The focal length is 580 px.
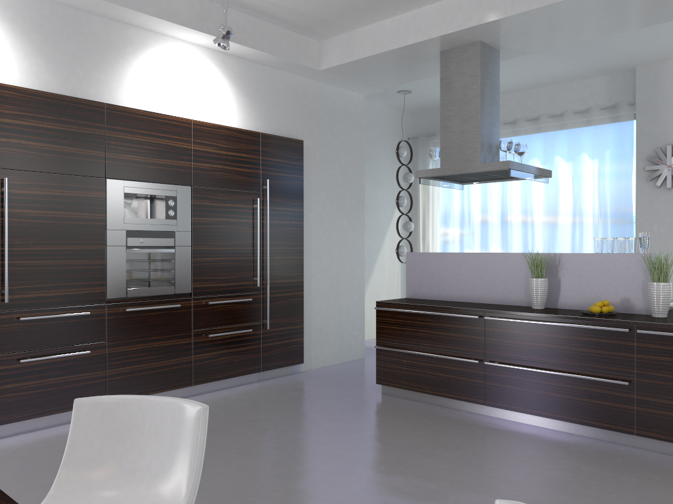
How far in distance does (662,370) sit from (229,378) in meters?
3.66

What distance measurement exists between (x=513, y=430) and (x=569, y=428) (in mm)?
393

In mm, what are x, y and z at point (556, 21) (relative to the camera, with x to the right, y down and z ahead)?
(1805, -1891, 4772)

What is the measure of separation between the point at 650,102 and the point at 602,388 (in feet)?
14.2

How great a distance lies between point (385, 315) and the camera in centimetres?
527

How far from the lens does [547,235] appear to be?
25.3 ft

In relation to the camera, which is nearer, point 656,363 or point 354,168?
point 656,363

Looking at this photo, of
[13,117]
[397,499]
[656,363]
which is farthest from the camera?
[13,117]

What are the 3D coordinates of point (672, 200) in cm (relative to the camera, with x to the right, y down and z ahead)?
(385, -59, 669)

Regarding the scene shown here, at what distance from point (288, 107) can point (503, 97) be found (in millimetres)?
3598

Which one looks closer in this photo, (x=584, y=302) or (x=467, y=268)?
(x=584, y=302)

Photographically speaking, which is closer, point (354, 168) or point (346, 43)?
point (346, 43)

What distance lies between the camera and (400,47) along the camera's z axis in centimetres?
540

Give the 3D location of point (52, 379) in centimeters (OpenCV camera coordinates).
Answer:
(-211, 95, 434)

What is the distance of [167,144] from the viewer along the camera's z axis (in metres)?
5.04

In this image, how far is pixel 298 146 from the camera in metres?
6.19

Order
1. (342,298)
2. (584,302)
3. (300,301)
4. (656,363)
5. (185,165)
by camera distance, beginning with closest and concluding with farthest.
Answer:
1. (656,363)
2. (584,302)
3. (185,165)
4. (300,301)
5. (342,298)

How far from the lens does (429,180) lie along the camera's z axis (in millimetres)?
5824

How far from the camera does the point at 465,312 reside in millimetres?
4724

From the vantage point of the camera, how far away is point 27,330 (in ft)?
13.8

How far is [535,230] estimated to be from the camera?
7882 millimetres

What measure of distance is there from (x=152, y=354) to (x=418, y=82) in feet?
15.9

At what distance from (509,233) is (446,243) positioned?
102 centimetres
